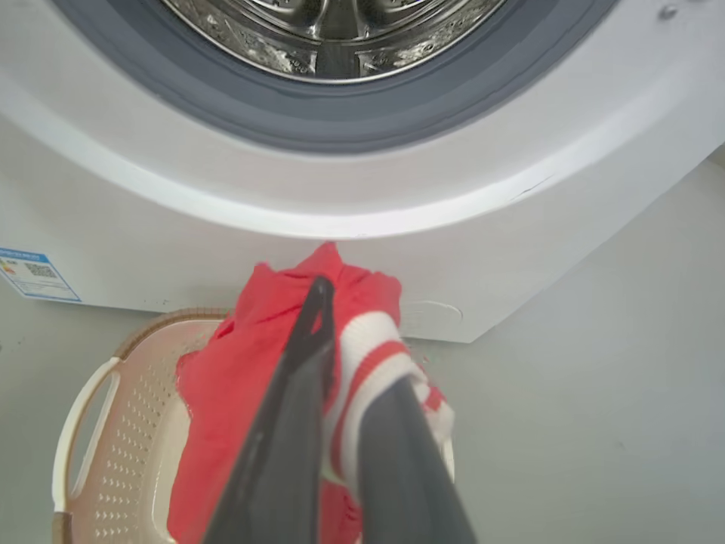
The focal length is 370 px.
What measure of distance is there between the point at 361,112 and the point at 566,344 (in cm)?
56.2

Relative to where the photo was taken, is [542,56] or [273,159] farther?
[273,159]

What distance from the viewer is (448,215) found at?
32.9 centimetres

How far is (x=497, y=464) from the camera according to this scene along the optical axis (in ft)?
1.663

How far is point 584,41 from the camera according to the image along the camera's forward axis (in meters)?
0.223

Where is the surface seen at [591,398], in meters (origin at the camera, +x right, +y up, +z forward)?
(0.360, -0.199, 0.598)

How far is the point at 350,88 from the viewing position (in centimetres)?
30.8

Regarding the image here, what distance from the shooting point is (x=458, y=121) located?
0.264 metres

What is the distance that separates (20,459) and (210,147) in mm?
406

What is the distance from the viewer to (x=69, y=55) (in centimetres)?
21.9

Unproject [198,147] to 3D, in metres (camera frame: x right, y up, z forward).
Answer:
(-0.128, 0.097, 0.281)

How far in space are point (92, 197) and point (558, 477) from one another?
0.637 meters

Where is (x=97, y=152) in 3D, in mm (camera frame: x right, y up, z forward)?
(-204, 92, 273)

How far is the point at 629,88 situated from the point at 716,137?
7.8 cm

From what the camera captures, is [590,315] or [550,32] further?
[590,315]

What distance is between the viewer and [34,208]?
1.002 ft

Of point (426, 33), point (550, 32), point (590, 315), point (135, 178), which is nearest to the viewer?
point (550, 32)

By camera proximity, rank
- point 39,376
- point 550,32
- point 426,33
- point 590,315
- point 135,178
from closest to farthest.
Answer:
point 550,32, point 135,178, point 39,376, point 426,33, point 590,315

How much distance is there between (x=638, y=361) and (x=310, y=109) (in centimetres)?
70.3

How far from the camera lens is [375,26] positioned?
566mm

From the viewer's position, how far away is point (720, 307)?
789 millimetres

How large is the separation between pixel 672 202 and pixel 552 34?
3.339ft
